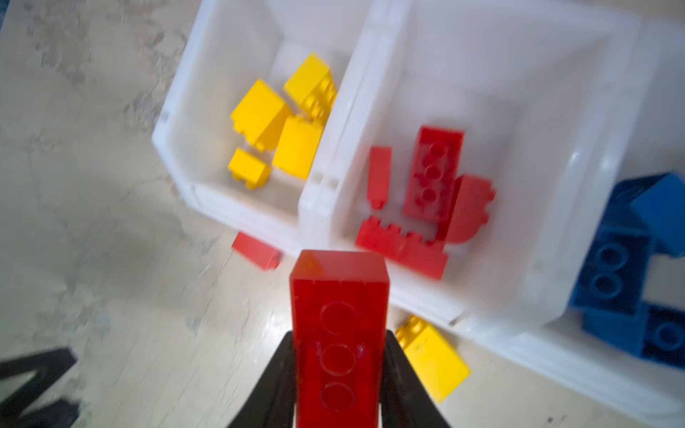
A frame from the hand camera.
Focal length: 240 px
camera distance: the surface at x=219, y=62 less than the surface at x=394, y=375?
Answer: no
I want to know how far the surface at x=113, y=336 is from the camera.
Answer: 250 millimetres
Give an estimate of the distance between the surface at x=394, y=375 and the surface at x=376, y=295.
Answer: 22 millimetres
how far is it the surface at x=333, y=112 to the surface at x=219, y=62
Answer: 104 millimetres
